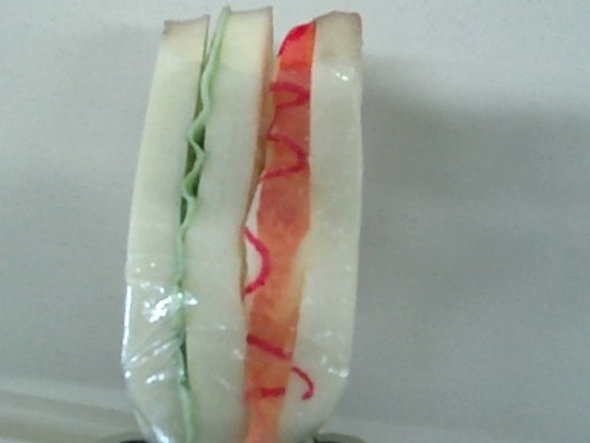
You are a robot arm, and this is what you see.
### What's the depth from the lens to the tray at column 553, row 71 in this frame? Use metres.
Its depth is about 0.199 m.

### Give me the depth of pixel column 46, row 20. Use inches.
About 8.0 in.

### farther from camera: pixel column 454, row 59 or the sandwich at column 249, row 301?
Pixel column 454, row 59, it's more distant.

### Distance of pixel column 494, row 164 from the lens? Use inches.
It's about 8.3 in away.

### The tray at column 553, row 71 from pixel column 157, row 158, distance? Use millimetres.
Straight line: 144 mm.

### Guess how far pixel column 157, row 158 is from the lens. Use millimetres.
Pixel column 157, row 158 sits about 121 mm away.

